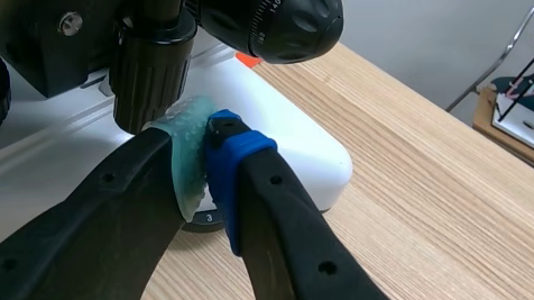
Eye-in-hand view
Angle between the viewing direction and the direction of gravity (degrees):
45
